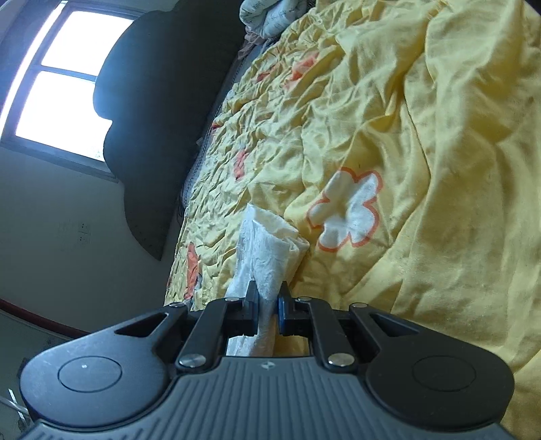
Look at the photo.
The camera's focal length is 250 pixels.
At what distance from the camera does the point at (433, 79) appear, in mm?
Approximately 114 millimetres.
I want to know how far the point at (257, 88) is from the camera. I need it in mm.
Approximately 474 millimetres.
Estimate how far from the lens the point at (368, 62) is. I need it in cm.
Approximately 16.3 centimetres.
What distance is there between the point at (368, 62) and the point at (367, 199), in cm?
Approximately 11.6 centimetres.
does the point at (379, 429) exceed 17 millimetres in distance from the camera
Yes.
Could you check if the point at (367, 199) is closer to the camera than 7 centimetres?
No.
